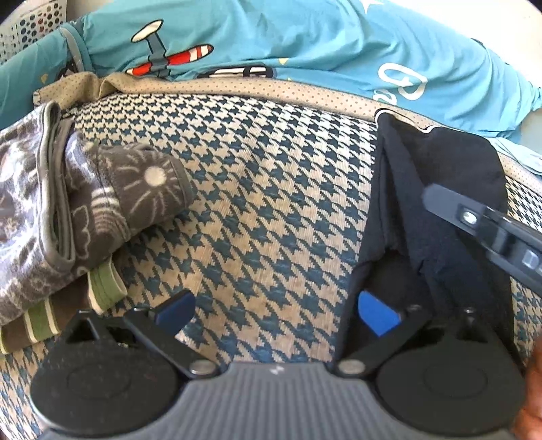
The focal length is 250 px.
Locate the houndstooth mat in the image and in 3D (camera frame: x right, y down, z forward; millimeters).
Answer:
[257,189], at (-17, -39, 220)

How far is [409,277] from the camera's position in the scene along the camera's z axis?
0.596 feet

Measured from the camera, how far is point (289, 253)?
0.627ft

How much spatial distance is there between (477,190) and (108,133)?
1.388 feet

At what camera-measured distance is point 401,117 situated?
0.925ft

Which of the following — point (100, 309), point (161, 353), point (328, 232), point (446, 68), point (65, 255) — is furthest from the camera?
point (446, 68)

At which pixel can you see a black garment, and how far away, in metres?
[460, 160], 0.214 metres

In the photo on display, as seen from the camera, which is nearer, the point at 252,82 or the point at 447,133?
the point at 447,133

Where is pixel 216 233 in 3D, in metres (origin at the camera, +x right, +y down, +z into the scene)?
(-0.046, -0.001, 0.186)

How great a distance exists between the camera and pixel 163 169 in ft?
0.538

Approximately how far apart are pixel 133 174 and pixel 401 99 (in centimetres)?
33.7

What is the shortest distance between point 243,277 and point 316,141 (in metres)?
0.165

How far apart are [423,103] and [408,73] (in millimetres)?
50

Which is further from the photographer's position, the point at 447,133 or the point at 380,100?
the point at 380,100

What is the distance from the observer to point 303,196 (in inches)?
8.67

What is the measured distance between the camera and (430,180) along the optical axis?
0.217 m

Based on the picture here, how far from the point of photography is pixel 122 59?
29.6 centimetres

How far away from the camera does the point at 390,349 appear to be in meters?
0.064

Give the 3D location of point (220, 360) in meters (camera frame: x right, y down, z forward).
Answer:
(-0.036, 0.081, 0.146)
